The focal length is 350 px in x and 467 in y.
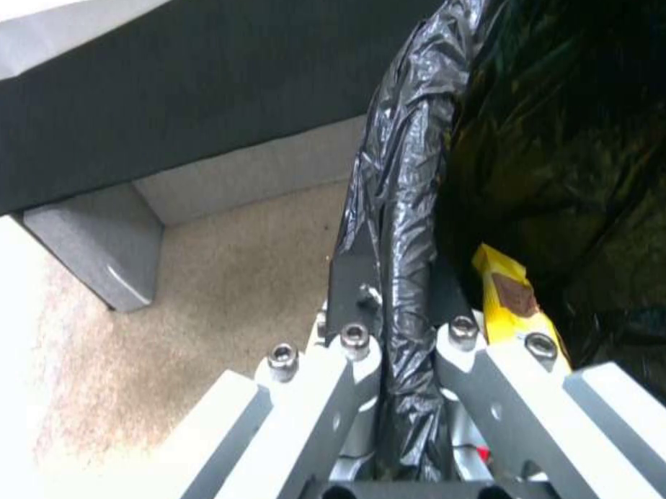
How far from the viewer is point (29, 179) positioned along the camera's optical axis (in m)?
0.351

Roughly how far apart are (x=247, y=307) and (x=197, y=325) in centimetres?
8.0

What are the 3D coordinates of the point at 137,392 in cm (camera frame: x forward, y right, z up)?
(50.7, -28.5, -15.6)

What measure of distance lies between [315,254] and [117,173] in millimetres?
282

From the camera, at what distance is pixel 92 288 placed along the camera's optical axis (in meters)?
0.503

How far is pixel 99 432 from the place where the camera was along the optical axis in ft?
1.603

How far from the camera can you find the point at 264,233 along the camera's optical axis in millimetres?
592

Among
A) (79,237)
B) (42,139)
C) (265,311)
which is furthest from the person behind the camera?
(265,311)

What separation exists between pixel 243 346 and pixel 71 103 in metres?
0.305

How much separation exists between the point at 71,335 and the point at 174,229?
0.205m

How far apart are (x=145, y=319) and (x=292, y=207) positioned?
0.898ft

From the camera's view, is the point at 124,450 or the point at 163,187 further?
the point at 163,187

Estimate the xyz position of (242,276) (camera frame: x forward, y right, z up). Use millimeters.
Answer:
(563, -145, -34)

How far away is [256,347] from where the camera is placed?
0.506 metres

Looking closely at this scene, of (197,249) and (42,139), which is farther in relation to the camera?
(197,249)

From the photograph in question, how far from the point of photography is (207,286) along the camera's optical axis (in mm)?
566

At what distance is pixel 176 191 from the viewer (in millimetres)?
572

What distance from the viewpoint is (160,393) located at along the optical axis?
500mm

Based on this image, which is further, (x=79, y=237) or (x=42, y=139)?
(x=79, y=237)

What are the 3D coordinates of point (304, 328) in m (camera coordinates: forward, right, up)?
(0.508, -0.041, -0.087)

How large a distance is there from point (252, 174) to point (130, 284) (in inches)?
8.68

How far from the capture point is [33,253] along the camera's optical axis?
0.676 metres

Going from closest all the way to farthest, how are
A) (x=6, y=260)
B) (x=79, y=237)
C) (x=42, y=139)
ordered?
(x=42, y=139) → (x=79, y=237) → (x=6, y=260)
